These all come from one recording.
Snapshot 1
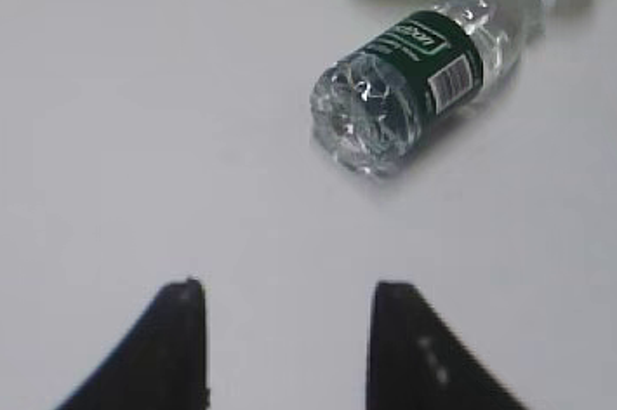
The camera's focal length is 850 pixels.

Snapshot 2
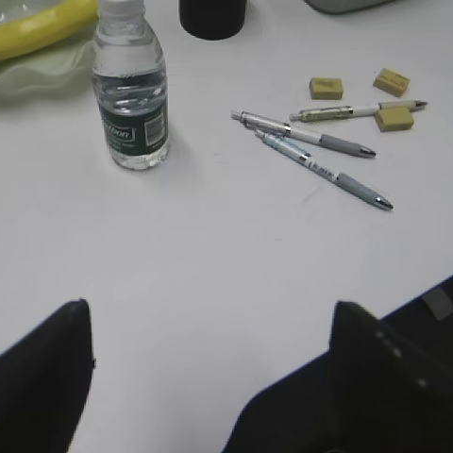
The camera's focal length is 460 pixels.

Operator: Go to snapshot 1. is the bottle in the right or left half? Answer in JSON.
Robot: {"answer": "right"}
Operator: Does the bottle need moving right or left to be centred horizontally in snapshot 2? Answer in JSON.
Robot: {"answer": "right"}
